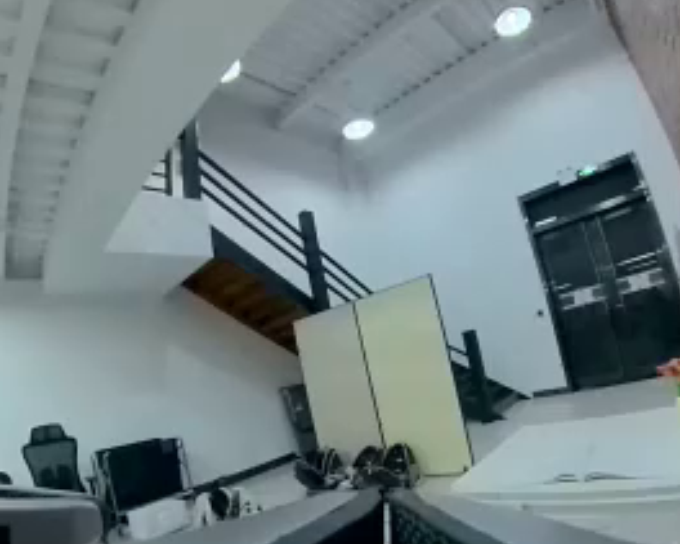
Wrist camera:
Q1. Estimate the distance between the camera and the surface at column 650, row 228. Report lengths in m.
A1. 4.62 m

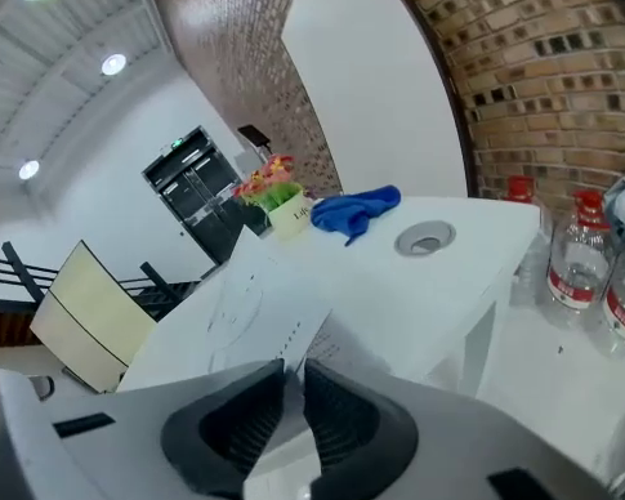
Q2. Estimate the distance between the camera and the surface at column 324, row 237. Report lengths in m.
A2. 0.35 m

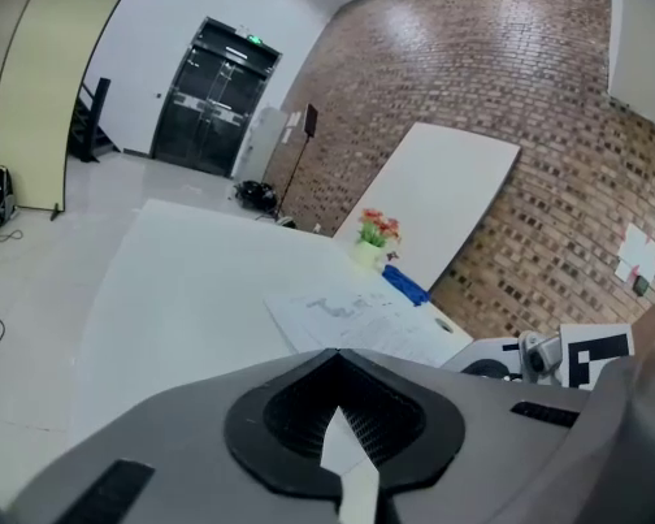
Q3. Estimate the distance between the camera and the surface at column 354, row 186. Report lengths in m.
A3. 1.97 m

